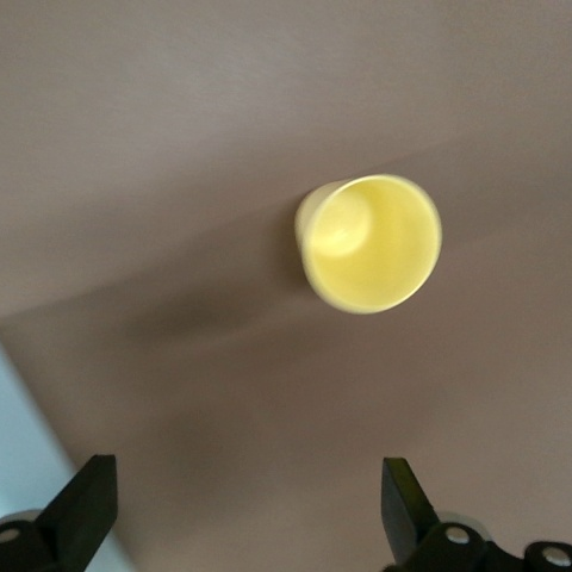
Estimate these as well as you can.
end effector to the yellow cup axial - 18.2 centimetres
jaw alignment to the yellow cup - Right 7.4 centimetres, up 9.0 centimetres
